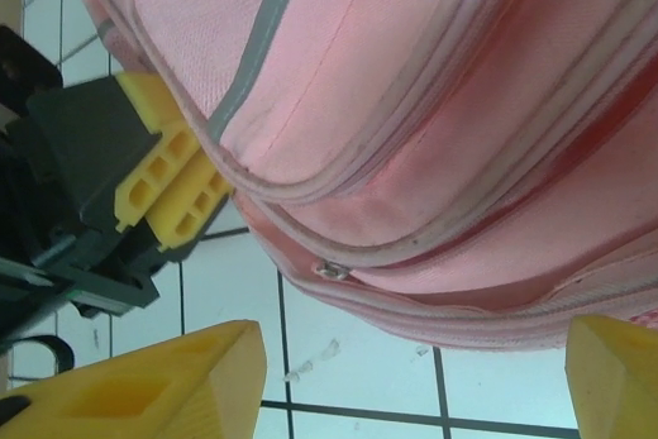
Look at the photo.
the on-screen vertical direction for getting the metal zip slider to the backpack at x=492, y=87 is up
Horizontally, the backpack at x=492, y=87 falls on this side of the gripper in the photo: right
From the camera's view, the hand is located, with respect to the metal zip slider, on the right.
